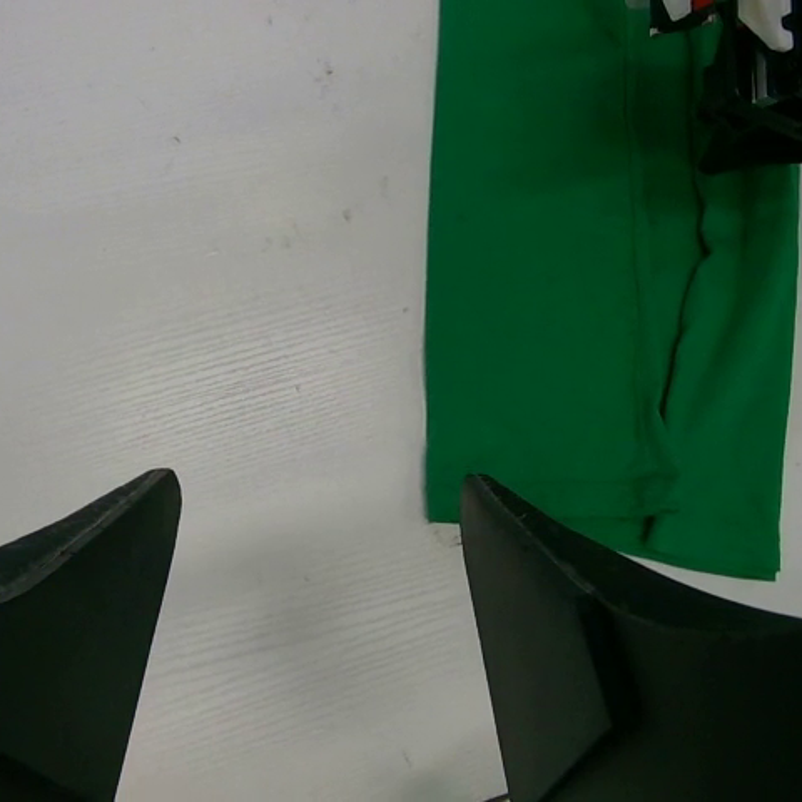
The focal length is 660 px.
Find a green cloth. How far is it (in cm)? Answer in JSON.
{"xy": [610, 284], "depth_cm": 37.4}
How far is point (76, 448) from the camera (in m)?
0.34
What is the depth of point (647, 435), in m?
0.37
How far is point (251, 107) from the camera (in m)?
0.36
